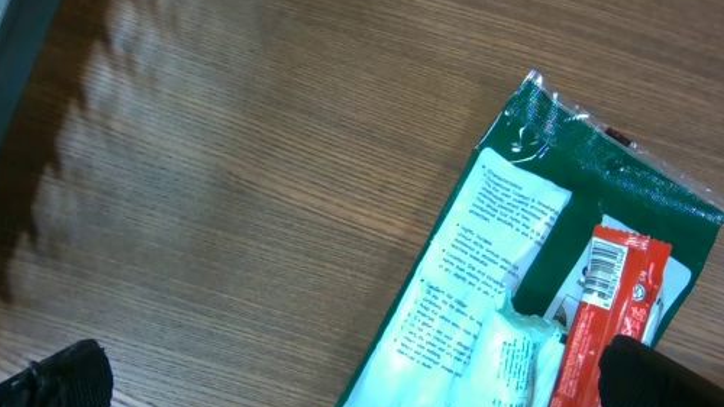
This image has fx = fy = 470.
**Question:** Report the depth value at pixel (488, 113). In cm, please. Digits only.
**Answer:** 26.5

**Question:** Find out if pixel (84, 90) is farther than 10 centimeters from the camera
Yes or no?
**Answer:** yes

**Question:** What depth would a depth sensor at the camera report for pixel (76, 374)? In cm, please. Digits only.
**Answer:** 8.1

